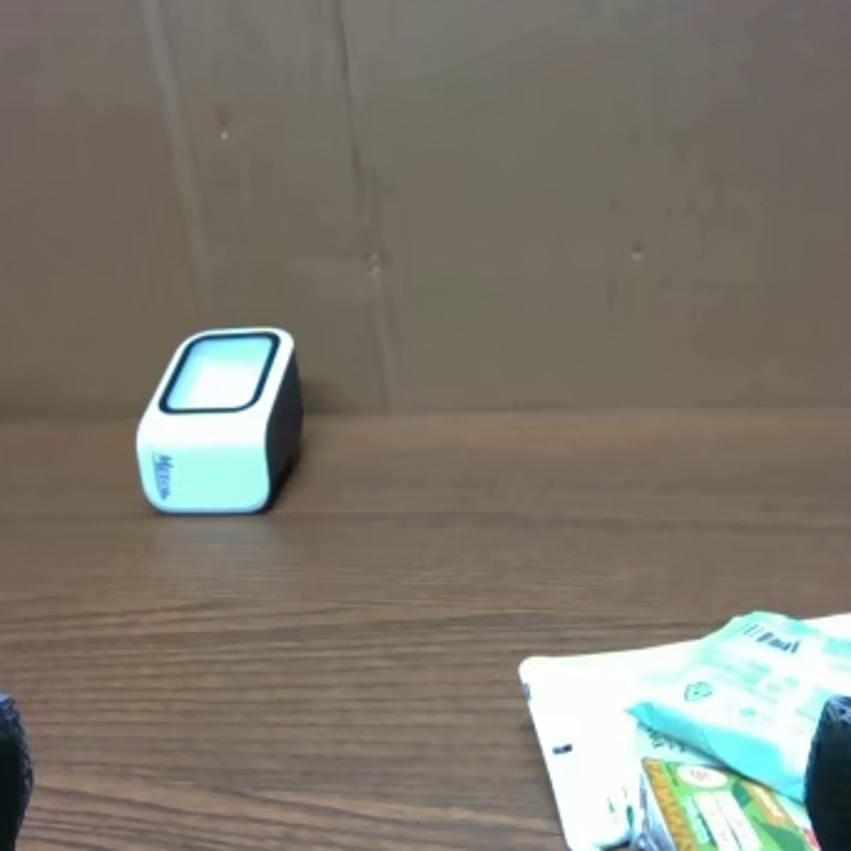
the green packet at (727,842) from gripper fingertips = 6.8 inches
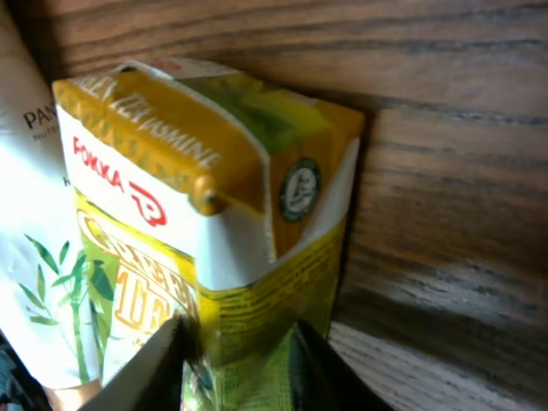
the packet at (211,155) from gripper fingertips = 2.2 inches
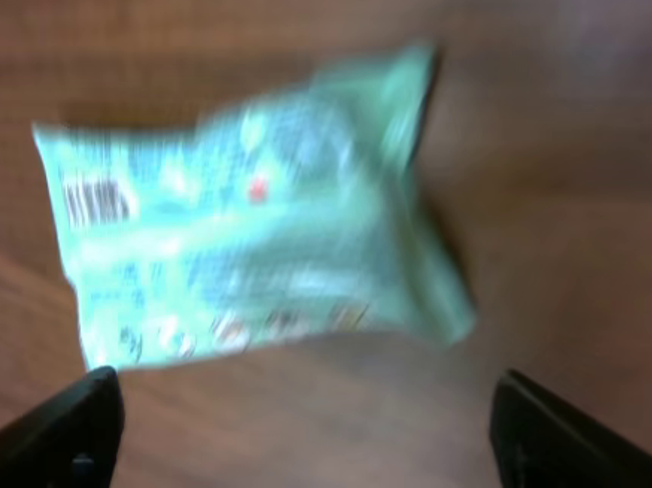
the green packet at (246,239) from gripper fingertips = 2.3 inches
